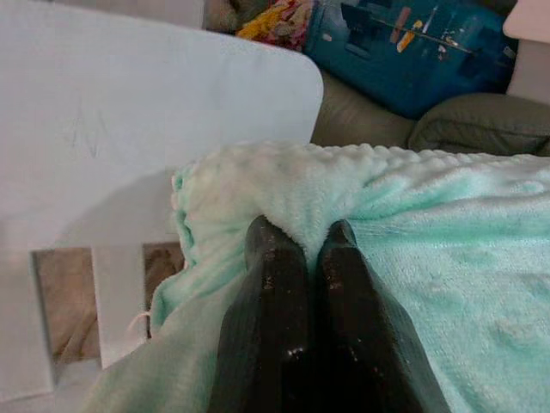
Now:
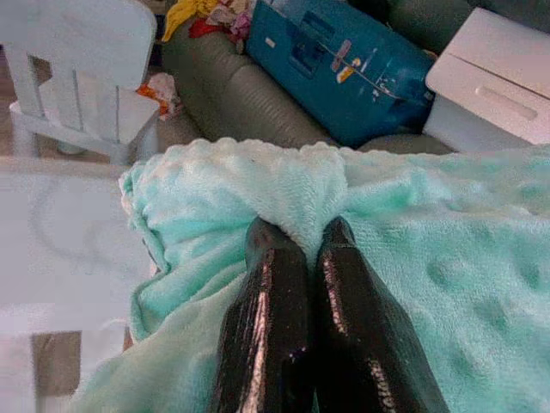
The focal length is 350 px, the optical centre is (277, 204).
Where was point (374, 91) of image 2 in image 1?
[439, 48]
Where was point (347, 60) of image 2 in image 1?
[407, 26]
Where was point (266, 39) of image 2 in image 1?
[323, 35]
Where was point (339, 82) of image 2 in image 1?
[400, 51]
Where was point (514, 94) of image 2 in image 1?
out of view
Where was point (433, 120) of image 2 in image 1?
[520, 78]
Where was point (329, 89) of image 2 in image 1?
[389, 64]
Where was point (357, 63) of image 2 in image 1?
[419, 25]
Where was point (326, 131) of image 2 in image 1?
[388, 108]
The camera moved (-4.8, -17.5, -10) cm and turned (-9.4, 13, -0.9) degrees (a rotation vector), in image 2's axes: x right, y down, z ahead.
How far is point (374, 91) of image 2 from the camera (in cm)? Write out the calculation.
In image 1: (439, 48)
Lens distortion: small
Corrected for the turn = (439, 48) rotated by (9.4, -13, 0.9) degrees = (363, -9)
Parallax in y = -9 - 91 = -100 px
Pixels from centre = -9 - 204 = -213 px
Depth = (focal length * move down - pixels from centre * move ahead) / parallax = (350 * (-17.5) - (-213) * (-10)) / (-100) = (-6125 - 2130) / (-100) = -8255 / (-100) = 82.5 cm
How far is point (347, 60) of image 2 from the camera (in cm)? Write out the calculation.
In image 1: (407, 26)
Lens distortion: small
Corrected for the turn = (407, 26) rotated by (9.4, -13, 0.9) degrees = (334, -38)
Parallax in y = -38 - 60 = -98 px
Pixels from centre = -38 - 204 = -242 px
Depth = (focal length * move down - pixels from centre * move ahead) / parallax = (350 * (-17.5) - (-242) * (-10)) / (-98) = (-6125 - 2420) / (-98) = -8545 / (-98) = 87.2 cm
